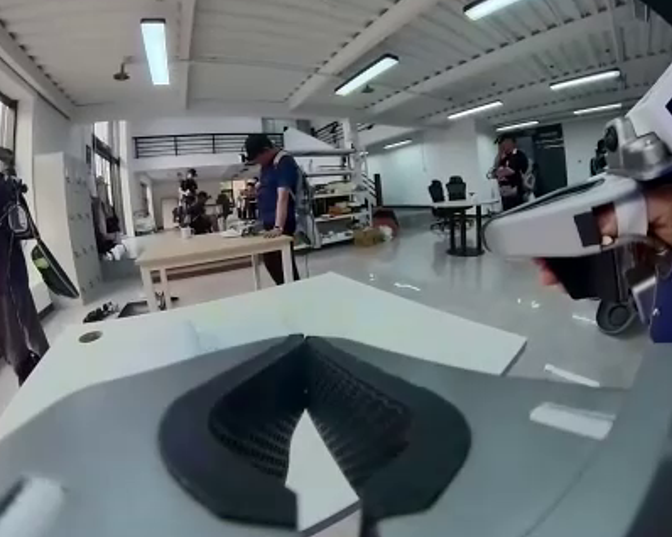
- How do pixel <213, 314> and pixel <350, 32> compare, which is closer to the camera? Answer in a sentence.
- Pixel <213, 314> is closer to the camera.
- Say the depth of pixel <353, 125>. Give it in m. Tell me briefly.
- Maybe 4.64 meters.
- Is pixel <139, 78> nearer the camera than pixel <319, 127> is? True or false?
- true
- Pixel <353, 125> is how far from pixel <139, 78>, in m? Tell me briefly.
- Around 3.95 meters, point to point.
- From the camera's point of view, is pixel <198, 281> or pixel <129, 328> farther away? Answer in a sentence.
- Pixel <198, 281> is more distant.
